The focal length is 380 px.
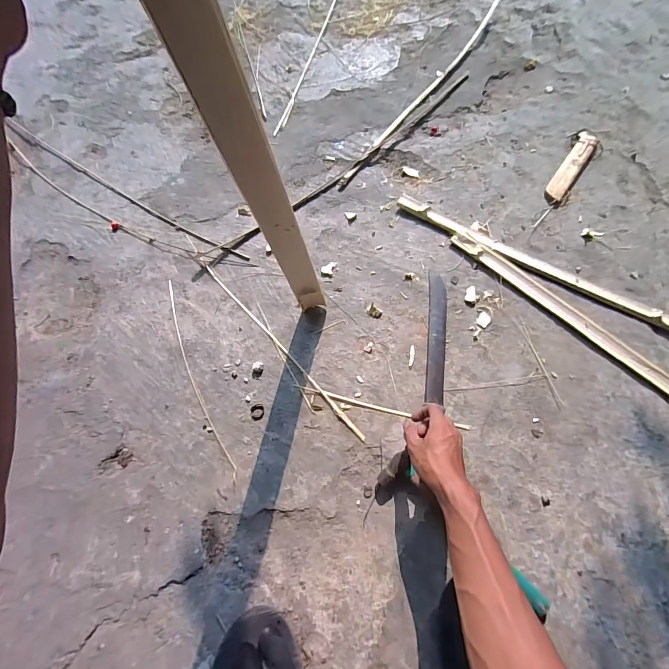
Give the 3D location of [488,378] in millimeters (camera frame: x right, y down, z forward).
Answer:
(283, 81, 691)

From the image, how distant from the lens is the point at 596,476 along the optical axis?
62.1 cm

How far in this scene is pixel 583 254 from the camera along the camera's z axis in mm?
815

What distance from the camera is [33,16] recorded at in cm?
122.5

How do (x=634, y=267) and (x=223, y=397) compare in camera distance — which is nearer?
(x=223, y=397)

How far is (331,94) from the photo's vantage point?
3.510 feet

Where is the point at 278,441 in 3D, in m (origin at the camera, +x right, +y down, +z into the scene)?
(-0.096, 0.183, 0.640)

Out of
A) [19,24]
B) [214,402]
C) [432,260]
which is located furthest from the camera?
[432,260]

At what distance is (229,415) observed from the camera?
658mm

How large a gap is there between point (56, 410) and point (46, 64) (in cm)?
109.9

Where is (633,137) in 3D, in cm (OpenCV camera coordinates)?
(79.2, -52.3, 99.8)

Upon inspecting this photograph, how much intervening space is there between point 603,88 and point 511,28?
0.373 metres

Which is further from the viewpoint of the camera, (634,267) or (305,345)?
(634,267)

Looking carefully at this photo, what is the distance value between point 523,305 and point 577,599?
49.7 centimetres

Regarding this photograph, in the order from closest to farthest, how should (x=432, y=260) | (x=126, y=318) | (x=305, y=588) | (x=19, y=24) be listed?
(x=19, y=24) → (x=305, y=588) → (x=126, y=318) → (x=432, y=260)

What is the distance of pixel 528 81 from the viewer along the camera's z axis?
1122 millimetres

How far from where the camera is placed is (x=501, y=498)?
0.608 metres

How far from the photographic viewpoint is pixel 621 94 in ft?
3.538

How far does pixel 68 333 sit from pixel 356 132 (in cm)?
82.5

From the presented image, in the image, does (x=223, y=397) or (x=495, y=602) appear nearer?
(x=495, y=602)

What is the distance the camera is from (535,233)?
848 mm

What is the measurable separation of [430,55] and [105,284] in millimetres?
1125

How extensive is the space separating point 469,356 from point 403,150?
1.895 feet
